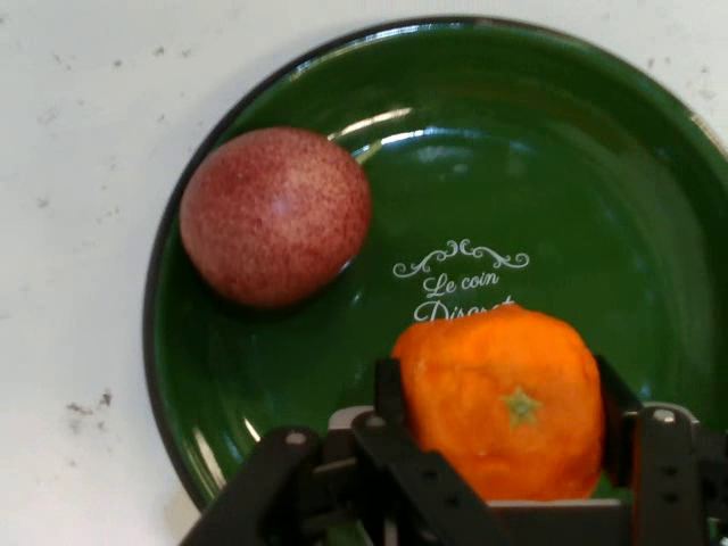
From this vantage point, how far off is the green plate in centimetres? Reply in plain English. Looks like 28.3 centimetres.
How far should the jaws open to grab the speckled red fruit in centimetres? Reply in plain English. Something like 6.4 centimetres.
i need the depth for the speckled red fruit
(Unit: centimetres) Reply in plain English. It's 21.9 centimetres away.
